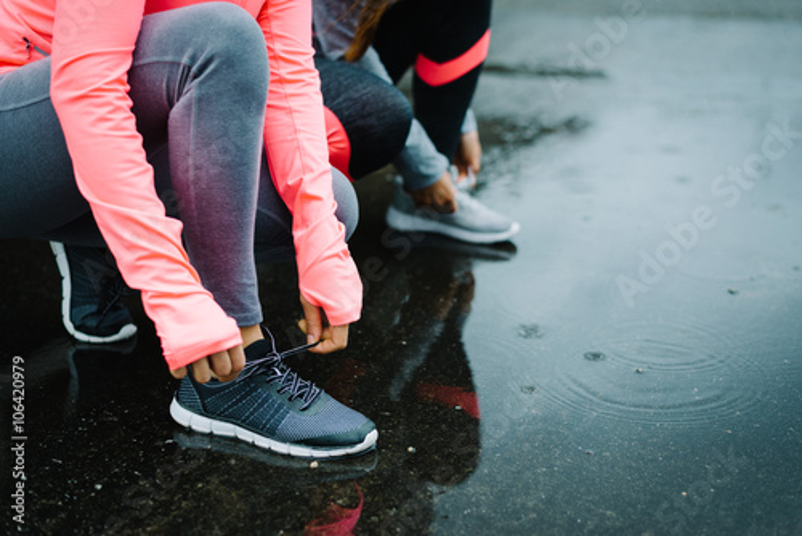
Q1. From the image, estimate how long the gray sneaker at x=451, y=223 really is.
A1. Roughly 0.24 m.

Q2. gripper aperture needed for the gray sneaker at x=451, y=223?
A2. 0.08 m, roughly.

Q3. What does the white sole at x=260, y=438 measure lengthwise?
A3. Roughly 0.26 m.

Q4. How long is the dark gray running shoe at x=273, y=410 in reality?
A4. I'd guess 0.25 m.

